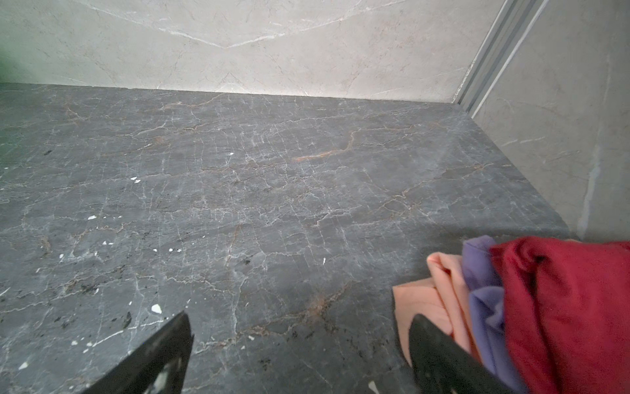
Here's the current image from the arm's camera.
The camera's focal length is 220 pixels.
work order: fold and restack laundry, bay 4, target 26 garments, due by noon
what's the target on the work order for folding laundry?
the target is 26 garments.
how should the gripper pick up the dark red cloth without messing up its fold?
grip it gently through all its folded layers and lift slowly so it doesn't come undone.
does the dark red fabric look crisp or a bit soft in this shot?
it looks a bit soft and blurry, without much sharp detail.
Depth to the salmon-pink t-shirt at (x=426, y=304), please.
149 mm
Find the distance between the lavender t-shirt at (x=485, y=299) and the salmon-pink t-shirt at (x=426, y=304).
34 mm
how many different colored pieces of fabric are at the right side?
there are three different colored pieces of fabric.
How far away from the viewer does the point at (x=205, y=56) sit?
383 mm
